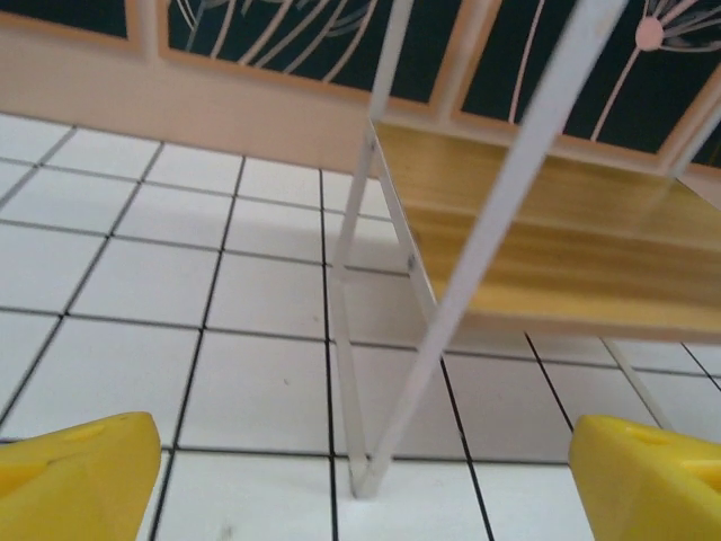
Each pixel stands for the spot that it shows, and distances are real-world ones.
How far do you reckon pixel x=425, y=65 is from pixel x=34, y=209? Roughly is fine. Don't use digits.
=> four hundred thirty-eight millimetres
I want to know how far pixel x=260, y=197 is from the camera. Roughly is fine. Don't use digits.
=> five hundred nine millimetres
Need depth of pixel x=553, y=63 from the camera. Roughly is fine. Don't use digits.
=> one hundred twenty-two millimetres
Not the pixel distance, the real one: how far is pixel x=553, y=63 from pixel x=380, y=108? Roughly is fine. Don't use digits.
=> two hundred seventeen millimetres
Next: pixel x=34, y=209 or pixel x=491, y=281, which is closer to the camera?
=> pixel x=491, y=281
Find the depth of pixel x=380, y=108. Roughly is fine. Don't use digits.
=> three hundred twenty-seven millimetres
Need the camera-distance difference: pixel x=425, y=65 minus pixel x=295, y=453. Roughly is fine. Don't use digits.
=> two hundred thirty-six millimetres
